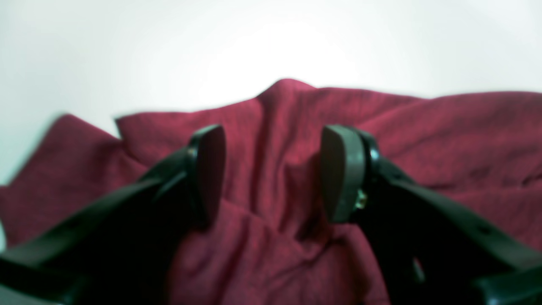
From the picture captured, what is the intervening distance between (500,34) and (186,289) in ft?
0.929

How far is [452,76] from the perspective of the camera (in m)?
0.166

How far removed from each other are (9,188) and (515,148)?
319mm

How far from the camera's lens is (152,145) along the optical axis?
138 mm

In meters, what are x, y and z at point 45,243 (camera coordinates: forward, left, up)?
(0.049, 0.050, -0.019)

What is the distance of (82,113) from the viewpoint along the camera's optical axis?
0.453ft

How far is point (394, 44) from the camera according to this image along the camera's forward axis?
0.547 feet

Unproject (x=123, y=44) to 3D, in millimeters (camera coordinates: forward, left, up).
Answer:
(149, 100, 72)

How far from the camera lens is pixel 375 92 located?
0.158 metres

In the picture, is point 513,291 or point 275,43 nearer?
point 513,291

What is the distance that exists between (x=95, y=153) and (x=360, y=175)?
0.147 m

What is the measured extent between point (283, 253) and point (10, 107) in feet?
0.601

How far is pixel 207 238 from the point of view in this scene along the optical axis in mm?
127

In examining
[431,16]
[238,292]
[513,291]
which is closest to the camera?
[513,291]

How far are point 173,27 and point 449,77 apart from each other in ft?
0.647

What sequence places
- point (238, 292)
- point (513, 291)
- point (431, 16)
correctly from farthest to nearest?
point (431, 16) > point (238, 292) > point (513, 291)

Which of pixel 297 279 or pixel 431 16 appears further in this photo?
pixel 431 16

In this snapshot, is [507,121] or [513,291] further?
[507,121]

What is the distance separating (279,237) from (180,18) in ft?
0.515

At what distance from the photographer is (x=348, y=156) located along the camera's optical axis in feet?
0.271

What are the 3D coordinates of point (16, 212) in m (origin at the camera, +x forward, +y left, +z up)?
(0.126, 0.145, -0.032)

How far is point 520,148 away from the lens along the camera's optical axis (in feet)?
0.514

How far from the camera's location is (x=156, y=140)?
0.454 feet
